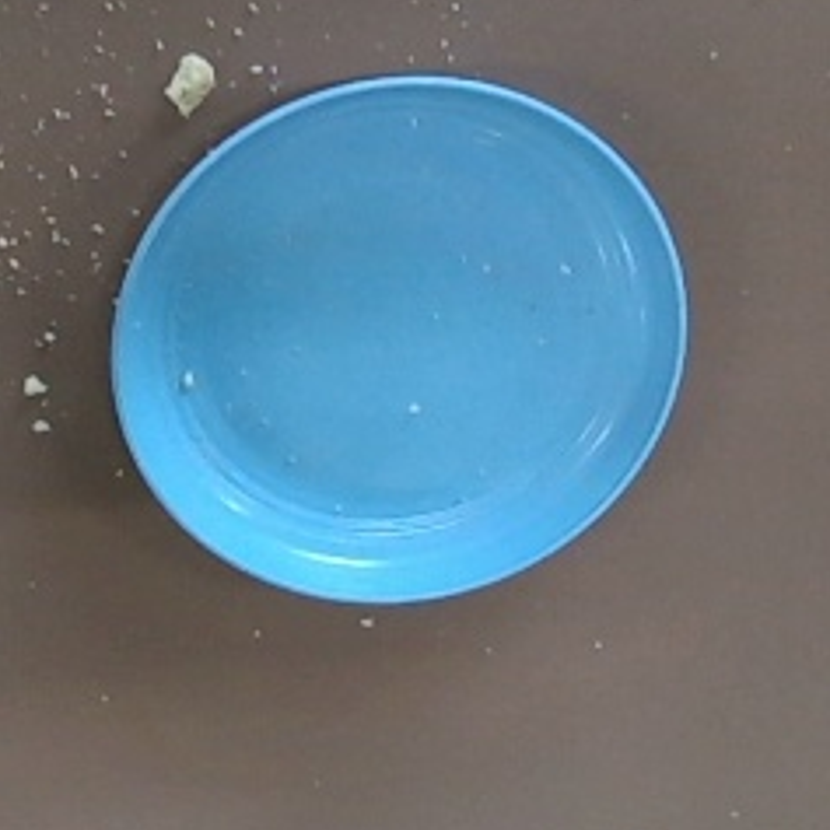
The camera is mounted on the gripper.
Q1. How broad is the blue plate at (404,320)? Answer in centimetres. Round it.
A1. About 20cm.

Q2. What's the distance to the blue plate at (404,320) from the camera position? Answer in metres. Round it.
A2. About 0.48m.

